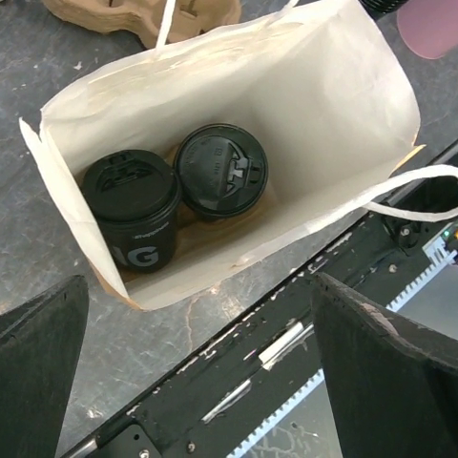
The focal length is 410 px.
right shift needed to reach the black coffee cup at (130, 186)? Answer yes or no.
No.
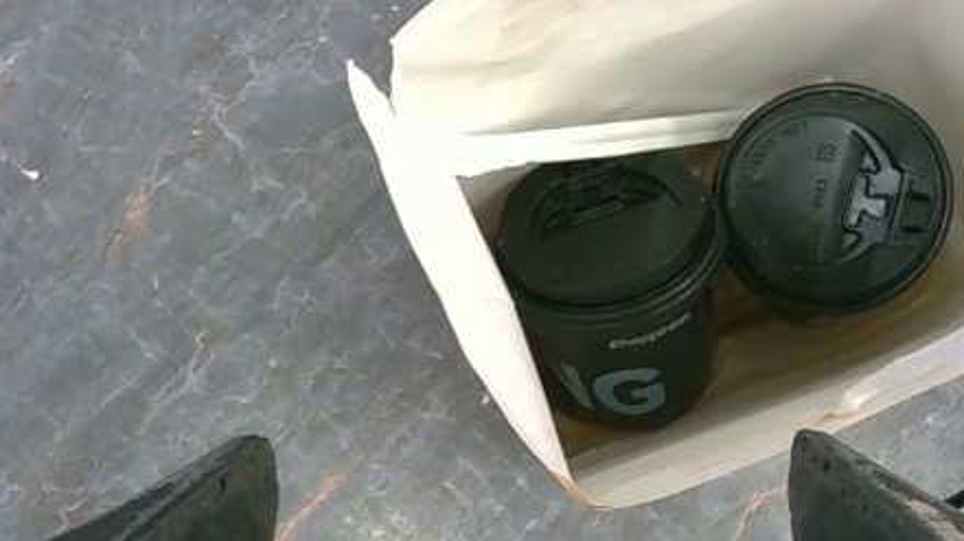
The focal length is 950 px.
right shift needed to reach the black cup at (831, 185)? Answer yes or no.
Yes.
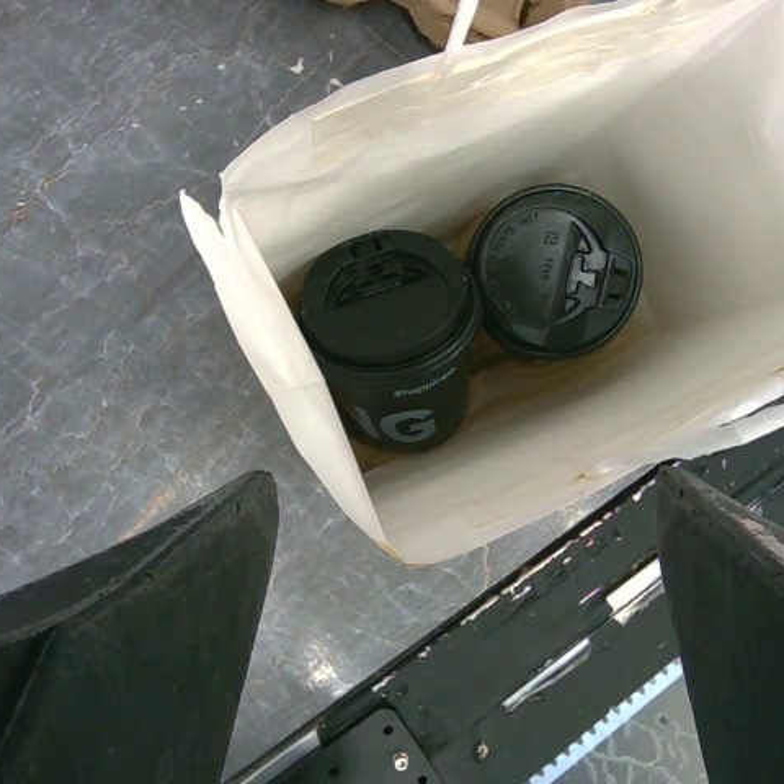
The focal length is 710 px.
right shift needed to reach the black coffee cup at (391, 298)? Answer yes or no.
No.
